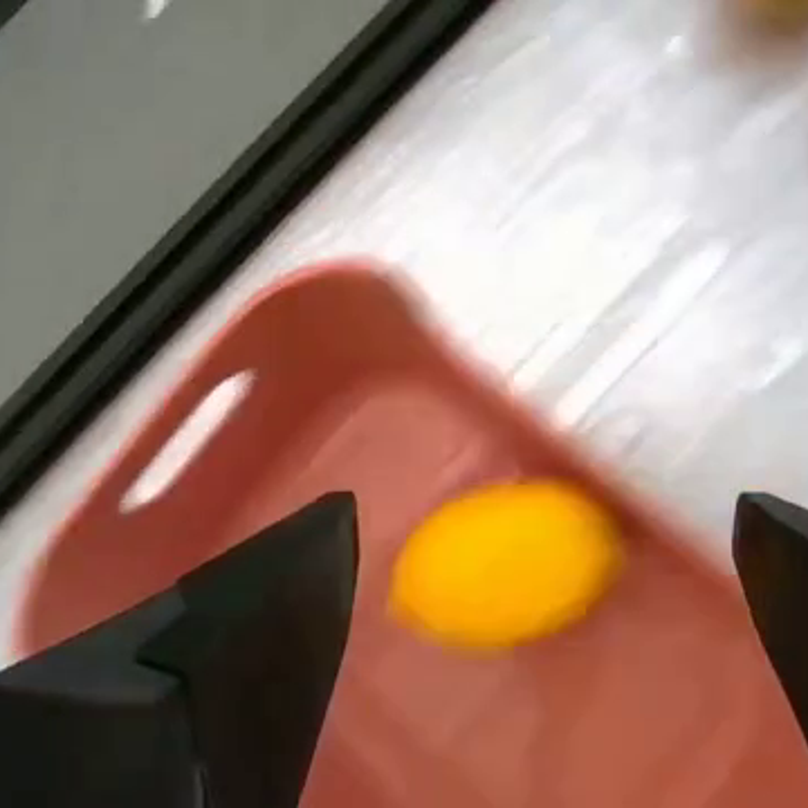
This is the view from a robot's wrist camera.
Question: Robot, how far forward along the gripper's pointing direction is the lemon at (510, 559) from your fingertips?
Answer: About 7.5 centimetres.

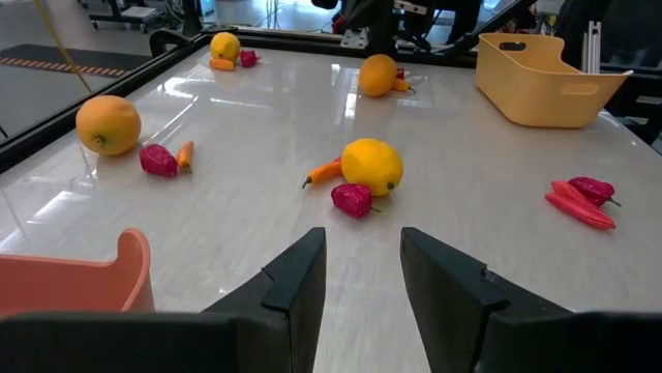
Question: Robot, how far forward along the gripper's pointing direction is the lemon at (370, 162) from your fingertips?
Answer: About 19.5 centimetres.

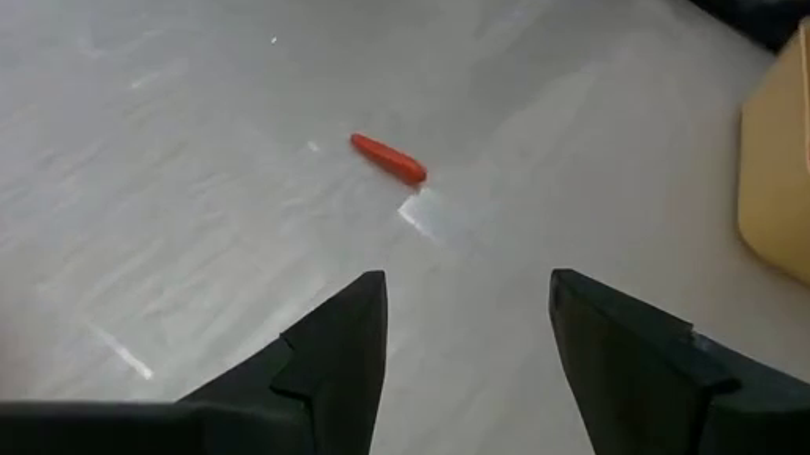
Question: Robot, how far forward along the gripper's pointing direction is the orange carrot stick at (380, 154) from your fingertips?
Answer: About 22.5 centimetres.

